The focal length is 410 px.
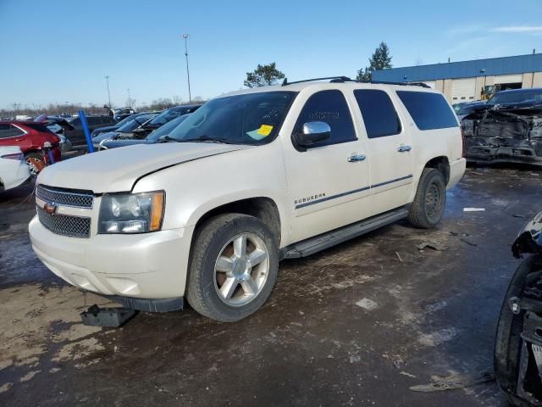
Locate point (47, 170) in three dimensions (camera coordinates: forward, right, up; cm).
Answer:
(335, -181, 26)

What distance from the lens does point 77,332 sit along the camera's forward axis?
3.26 m

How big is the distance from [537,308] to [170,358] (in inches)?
87.8

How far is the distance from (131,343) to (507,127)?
978 centimetres

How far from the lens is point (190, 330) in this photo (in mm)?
3223

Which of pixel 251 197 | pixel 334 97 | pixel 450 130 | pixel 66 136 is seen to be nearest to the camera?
pixel 251 197

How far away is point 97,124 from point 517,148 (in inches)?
785

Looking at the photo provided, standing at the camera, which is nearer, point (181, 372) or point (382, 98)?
point (181, 372)

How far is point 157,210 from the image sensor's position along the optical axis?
2.71 meters

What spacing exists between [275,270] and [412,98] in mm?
3079

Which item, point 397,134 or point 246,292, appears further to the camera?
point 397,134

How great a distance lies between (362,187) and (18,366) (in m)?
3.25

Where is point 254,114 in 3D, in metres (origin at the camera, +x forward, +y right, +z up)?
(3.91, -0.16, 0.84)

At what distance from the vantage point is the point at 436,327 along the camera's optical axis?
313cm

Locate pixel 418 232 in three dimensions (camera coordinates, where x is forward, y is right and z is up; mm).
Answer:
(5523, 1972, -390)

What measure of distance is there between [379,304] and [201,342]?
1523mm

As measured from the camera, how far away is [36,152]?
11812mm

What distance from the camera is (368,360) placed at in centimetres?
275

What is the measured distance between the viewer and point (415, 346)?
2896mm

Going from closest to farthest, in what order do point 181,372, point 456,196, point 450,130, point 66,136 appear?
point 181,372 → point 450,130 → point 456,196 → point 66,136

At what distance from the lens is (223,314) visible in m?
3.13

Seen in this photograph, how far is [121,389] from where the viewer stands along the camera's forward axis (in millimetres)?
2562

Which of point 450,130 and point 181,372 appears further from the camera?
point 450,130
